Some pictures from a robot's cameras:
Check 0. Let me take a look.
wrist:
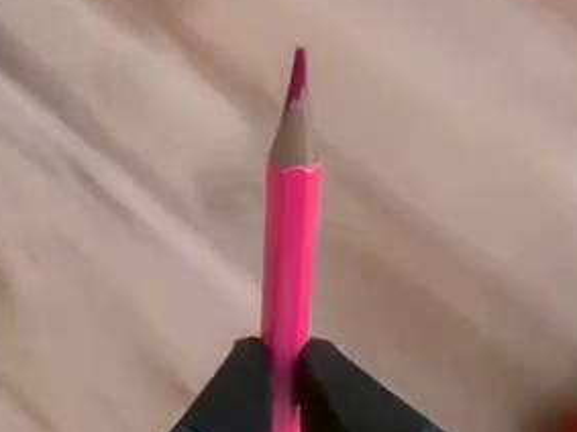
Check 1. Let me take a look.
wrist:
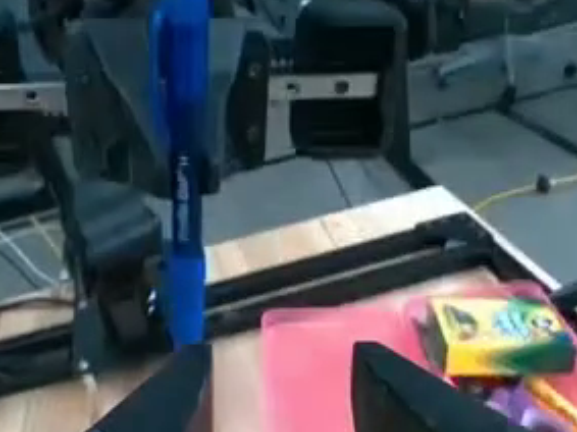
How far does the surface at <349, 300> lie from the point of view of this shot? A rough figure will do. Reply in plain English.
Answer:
27 in, roughly.
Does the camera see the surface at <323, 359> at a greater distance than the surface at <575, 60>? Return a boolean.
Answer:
false
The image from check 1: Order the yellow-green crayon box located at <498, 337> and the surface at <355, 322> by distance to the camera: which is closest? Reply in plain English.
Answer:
The yellow-green crayon box located at <498, 337>, it seems.
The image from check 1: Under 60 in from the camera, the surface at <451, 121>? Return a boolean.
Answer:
false
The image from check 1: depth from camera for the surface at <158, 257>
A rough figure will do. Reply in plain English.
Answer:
It's 24 in away.
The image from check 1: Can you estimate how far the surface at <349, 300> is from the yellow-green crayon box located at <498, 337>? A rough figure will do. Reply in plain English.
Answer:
About 7 in apart.
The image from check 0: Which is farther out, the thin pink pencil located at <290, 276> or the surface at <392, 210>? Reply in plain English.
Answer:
The surface at <392, 210> lies farther out.
